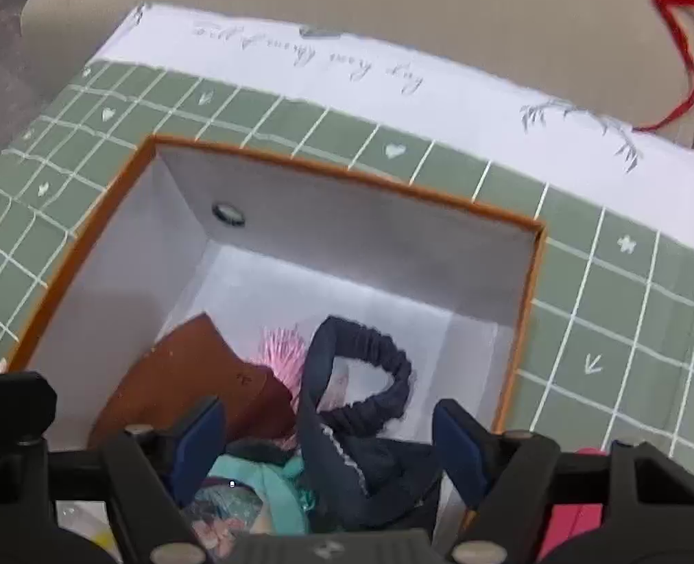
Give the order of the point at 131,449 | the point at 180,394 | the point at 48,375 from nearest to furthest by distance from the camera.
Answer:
the point at 131,449, the point at 48,375, the point at 180,394

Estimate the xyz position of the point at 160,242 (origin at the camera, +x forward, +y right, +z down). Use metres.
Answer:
(0.309, -0.118, -0.025)

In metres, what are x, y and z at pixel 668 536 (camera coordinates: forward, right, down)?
(0.054, 0.045, 0.035)

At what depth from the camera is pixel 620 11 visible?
1.565 ft

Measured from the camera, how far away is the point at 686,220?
345 millimetres

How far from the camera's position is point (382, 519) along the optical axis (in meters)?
0.236

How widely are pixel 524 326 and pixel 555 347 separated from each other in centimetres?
13.2

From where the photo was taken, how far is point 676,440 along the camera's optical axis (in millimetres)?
271

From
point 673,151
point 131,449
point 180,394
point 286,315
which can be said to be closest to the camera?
point 131,449

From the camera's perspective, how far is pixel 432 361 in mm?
313

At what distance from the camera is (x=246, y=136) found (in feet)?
1.383

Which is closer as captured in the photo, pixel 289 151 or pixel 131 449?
pixel 131 449

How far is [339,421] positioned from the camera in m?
0.274

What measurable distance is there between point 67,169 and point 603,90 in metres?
0.523

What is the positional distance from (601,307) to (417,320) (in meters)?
0.130

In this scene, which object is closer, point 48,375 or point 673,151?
point 48,375

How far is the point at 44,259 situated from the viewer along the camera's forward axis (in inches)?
15.09

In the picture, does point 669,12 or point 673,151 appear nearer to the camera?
point 673,151

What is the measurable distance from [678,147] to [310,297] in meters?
0.366

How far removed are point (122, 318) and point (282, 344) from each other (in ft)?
0.340

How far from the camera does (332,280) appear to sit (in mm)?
344

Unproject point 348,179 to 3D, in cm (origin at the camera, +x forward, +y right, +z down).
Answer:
(24.3, 0.1, -4.9)

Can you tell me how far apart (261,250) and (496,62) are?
30.1 centimetres
